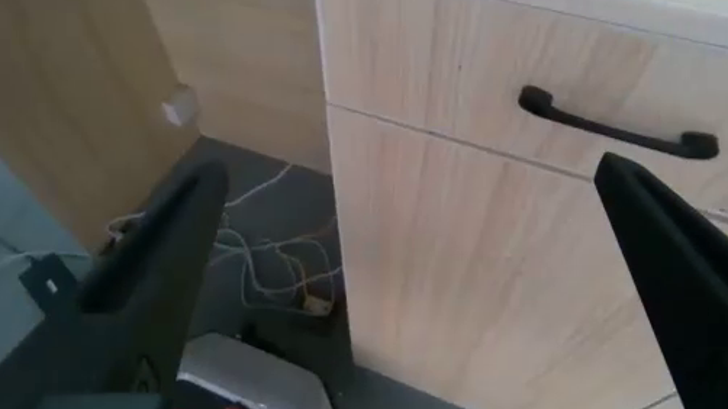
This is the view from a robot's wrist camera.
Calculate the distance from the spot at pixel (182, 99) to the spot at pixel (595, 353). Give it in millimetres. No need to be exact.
1194 mm.
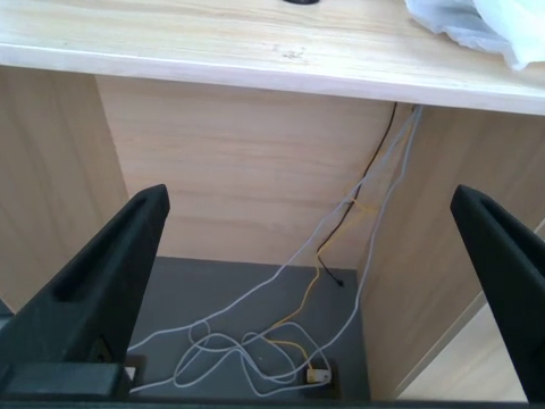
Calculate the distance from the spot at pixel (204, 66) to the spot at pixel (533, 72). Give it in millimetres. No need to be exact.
299 mm.
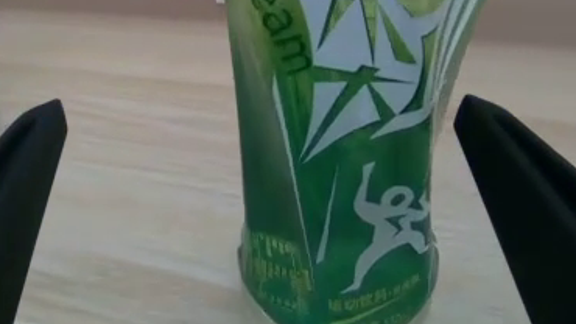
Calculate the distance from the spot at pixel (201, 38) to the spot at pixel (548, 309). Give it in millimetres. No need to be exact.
298 mm.
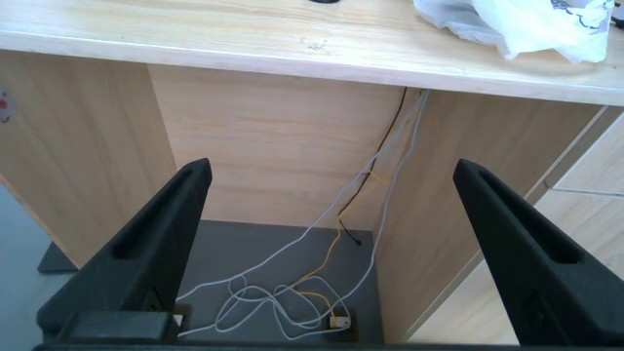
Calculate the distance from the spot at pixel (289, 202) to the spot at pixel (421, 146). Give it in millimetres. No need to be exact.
532 mm.
